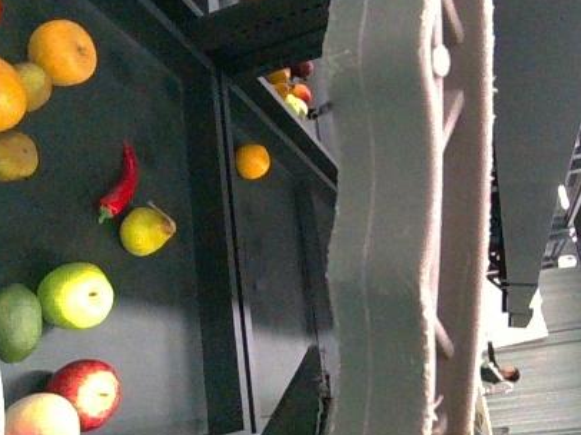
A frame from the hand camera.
**Question:** How far away does point (229, 186) sit from the point where this was shot?
**Answer:** 1.081 m

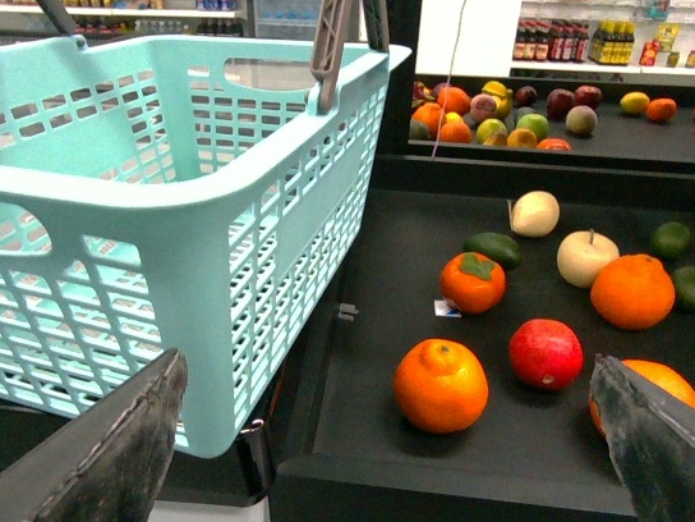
**Question:** How far away does point (12, 145) sit from the point where this was shot?
**Answer:** 0.369 m

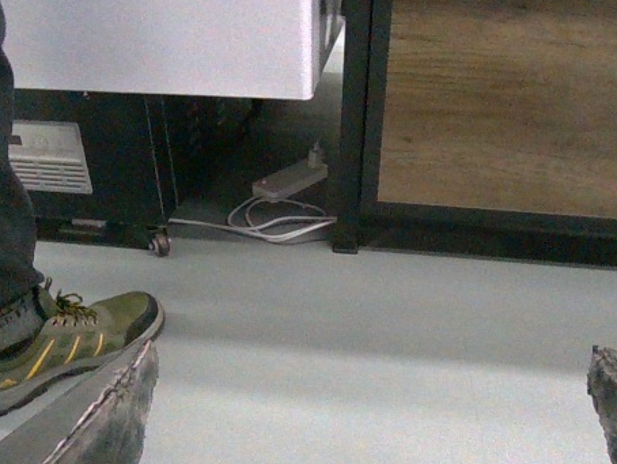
**Question:** How far away does point (344, 127) sit from the point where this was shot?
**Answer:** 0.899 m

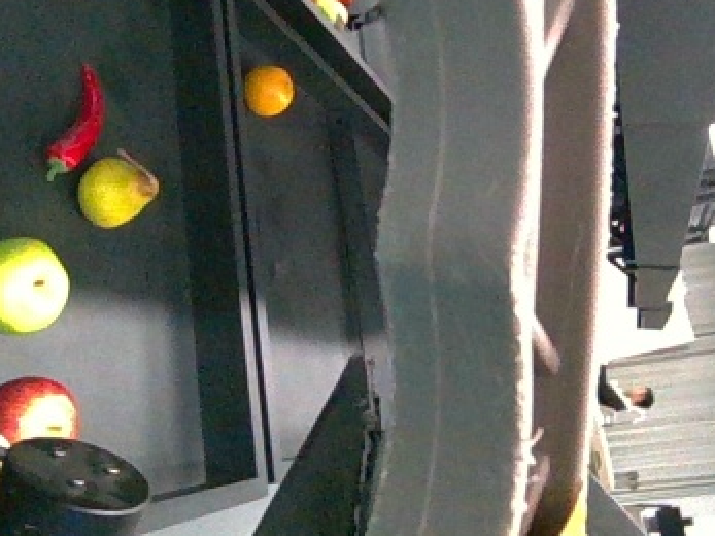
**Question:** How far away does point (42, 335) sit from the point where this was shot?
**Answer:** 0.726 m

